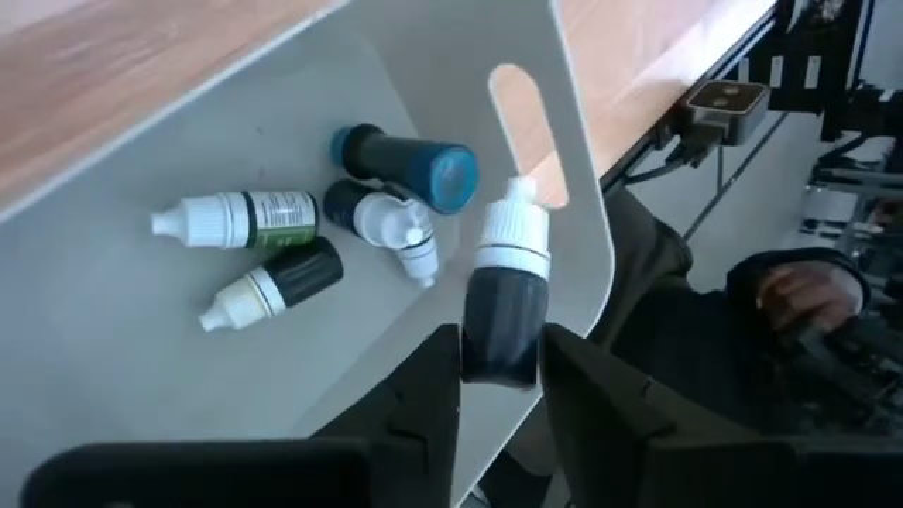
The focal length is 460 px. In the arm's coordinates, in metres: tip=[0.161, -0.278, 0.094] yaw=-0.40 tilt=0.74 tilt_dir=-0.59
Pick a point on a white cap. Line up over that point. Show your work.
White cap: pixel (514, 230)
Where the gripper would land: (497, 338)
Gap right in the picture ≈ 0.008 m
Gap up in the picture ≈ 0.025 m
Picture right, in the arm's axes = (cos(yaw), sin(yaw)) = (cos(-0.40), sin(-0.40)) = (0.921, -0.389)
Picture up, in the arm's axes = (-sin(yaw), cos(yaw)) = (0.389, 0.921)
Move = gap right * picture right + gap up * picture up = 0.008 * (0.921, -0.389) + 0.025 * (0.389, 0.921) = (0.017, 0.020) m
Target = tip + move = (0.161, -0.278) + (0.017, 0.020) = (0.178, -0.258) m
Distance to move = sqrt(0.017^2 + 0.020^2) = 0.026 m
Already lined up (within 0.02 m)? 0.026 >= 0.02, so no
